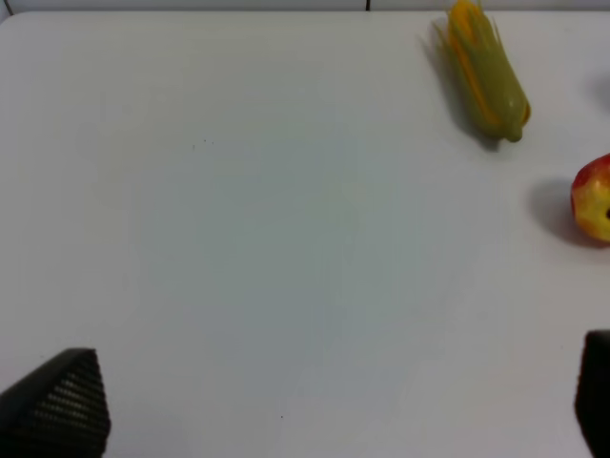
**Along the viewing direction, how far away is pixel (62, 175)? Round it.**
50 cm

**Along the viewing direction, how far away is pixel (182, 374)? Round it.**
39 cm

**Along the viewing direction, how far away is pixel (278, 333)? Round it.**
41 cm

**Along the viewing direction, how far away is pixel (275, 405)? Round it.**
38 cm

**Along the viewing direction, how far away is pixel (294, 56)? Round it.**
61 cm

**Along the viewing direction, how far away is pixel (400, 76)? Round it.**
60 cm

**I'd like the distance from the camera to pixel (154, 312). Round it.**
42 cm

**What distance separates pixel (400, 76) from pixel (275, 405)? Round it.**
37 cm

